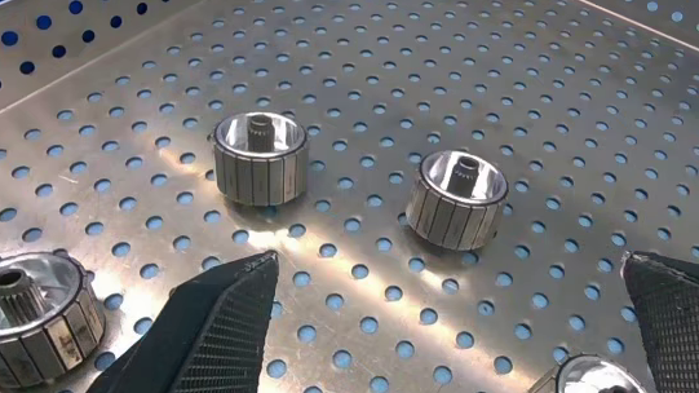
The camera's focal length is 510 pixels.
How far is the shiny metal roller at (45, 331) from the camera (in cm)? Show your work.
Physical span ≈ 4.1 cm
Endpoints: (45, 252), (45, 380)
Apparent span = 380 - 252 = 128 px
Depth = focal length × physical span / apparent span = 510 × 4.1 / 128 = 16.3 cm
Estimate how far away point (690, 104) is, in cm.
30.5
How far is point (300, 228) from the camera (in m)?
0.22
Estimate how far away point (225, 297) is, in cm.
7.8
